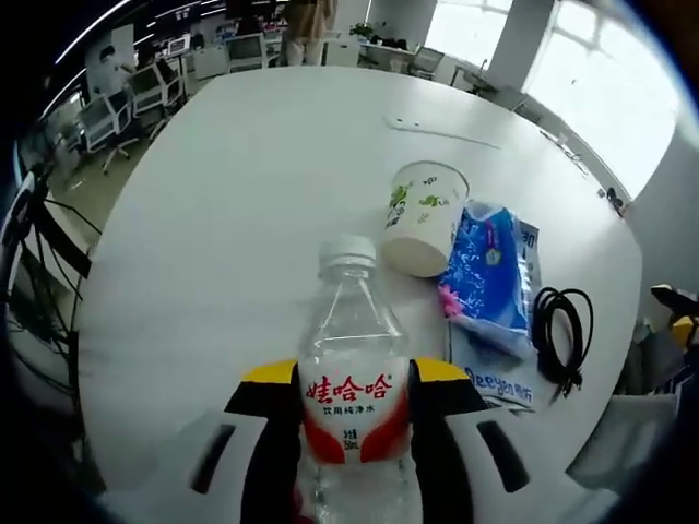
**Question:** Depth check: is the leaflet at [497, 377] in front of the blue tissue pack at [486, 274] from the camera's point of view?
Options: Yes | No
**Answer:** Yes

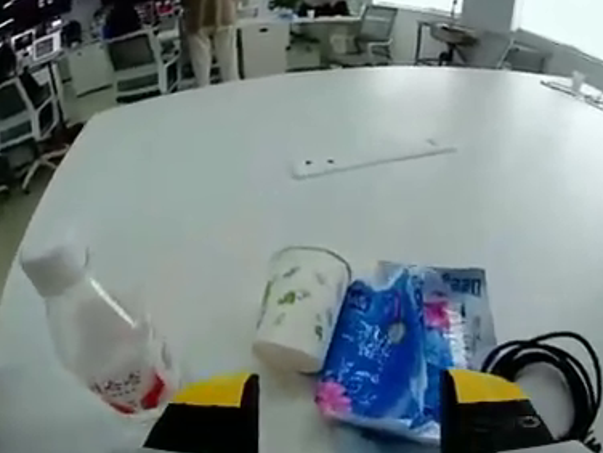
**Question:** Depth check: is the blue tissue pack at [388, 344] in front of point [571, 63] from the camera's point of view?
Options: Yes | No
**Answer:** Yes

